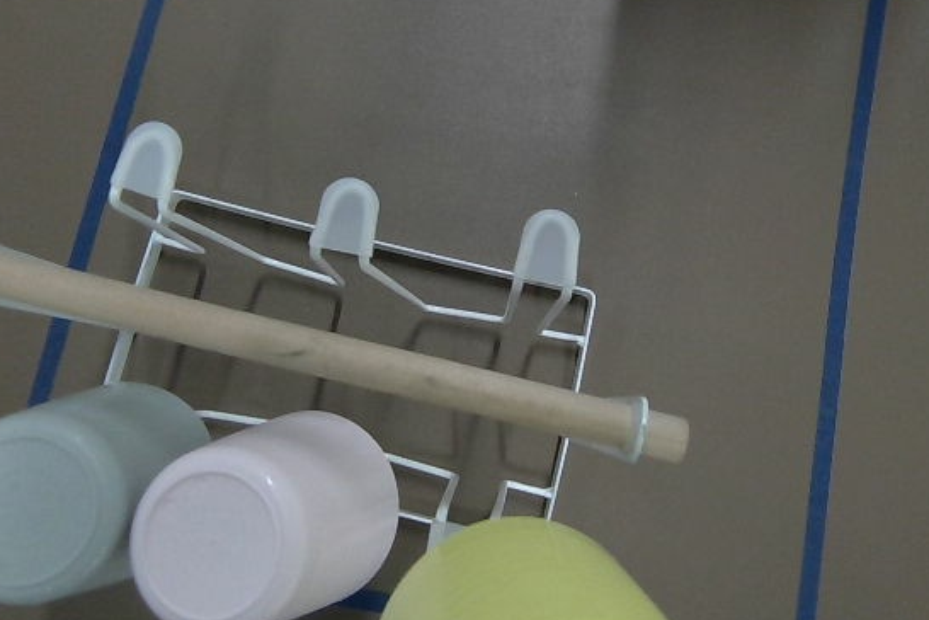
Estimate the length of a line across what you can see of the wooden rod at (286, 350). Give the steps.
Real size ≈ 1.3 cm
Endpoints: (282, 366), (293, 323)
Size in pixels = sqrt((293 - 282)^2 + (366 - 323)^2) = 44 px
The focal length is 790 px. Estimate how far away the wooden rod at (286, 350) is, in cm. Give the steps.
Distance = focal length * real size / size in pixels = 790 * 1.3 / 44 = 23.3 cm
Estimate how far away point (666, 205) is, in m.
0.43
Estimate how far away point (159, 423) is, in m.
0.29
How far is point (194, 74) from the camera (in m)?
0.43
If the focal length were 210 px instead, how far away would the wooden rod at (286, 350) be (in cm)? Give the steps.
Distance = focal length * real size / size in pixels = 210 * 1.3 / 44 = 6.2 cm
